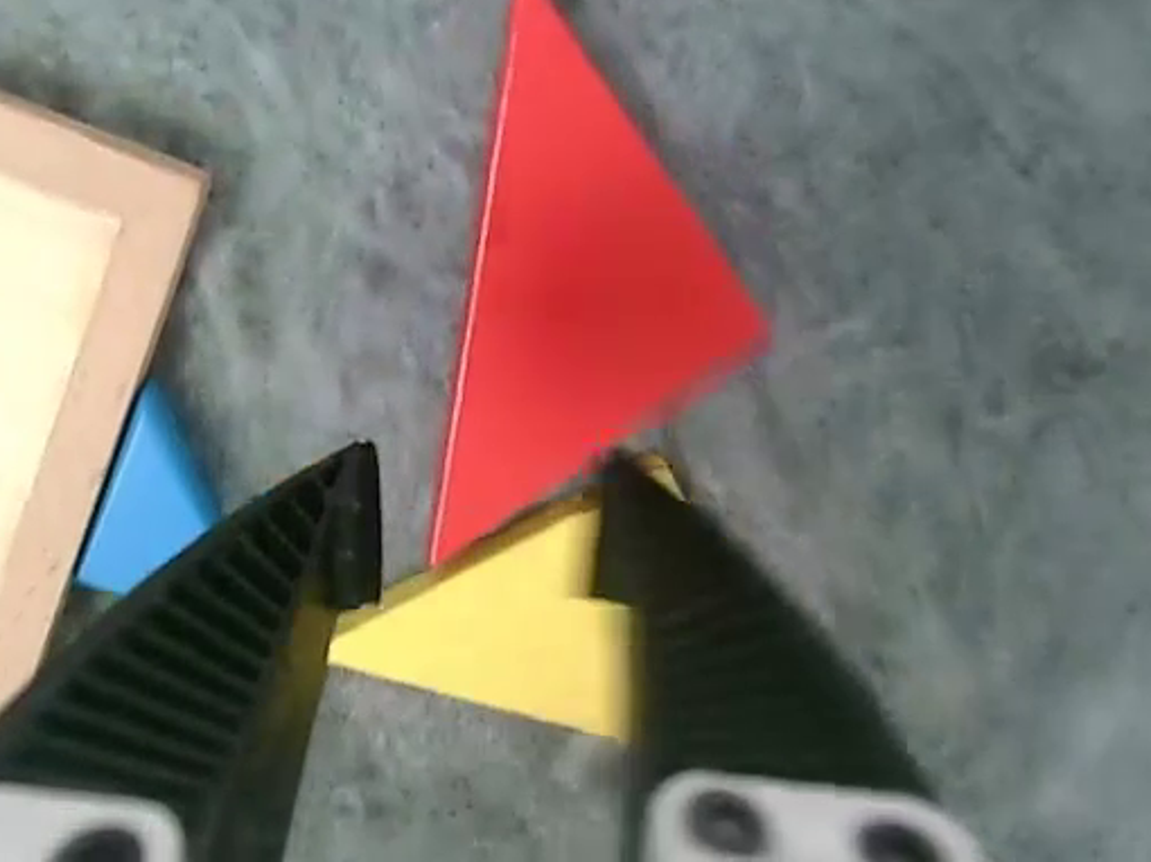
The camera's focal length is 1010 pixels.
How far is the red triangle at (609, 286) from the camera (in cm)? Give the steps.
Physical size ≈ 4.8 cm
Edge pixels: (475, 266), (760, 309)
Apparent size = sqrt((760 - 475)^2 + (309 - 266)^2) = 288 px
Distance from the camera = focal length * physical size / apparent size = 1010 * 4.8 / 288 = 16.8 cm
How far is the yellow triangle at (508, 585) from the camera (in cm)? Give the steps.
Physical size ≈ 3.4 cm
Edge pixels: (477, 702), (526, 519)
Apparent size = sqrt((526 - 477)^2 + (702 - 519)^2) = 189 px
Distance from the camera = focal length * physical size / apparent size = 1010 * 3.4 / 189 = 18.2 cm
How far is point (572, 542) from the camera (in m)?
0.17
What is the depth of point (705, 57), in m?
0.16
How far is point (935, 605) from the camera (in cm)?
18.5
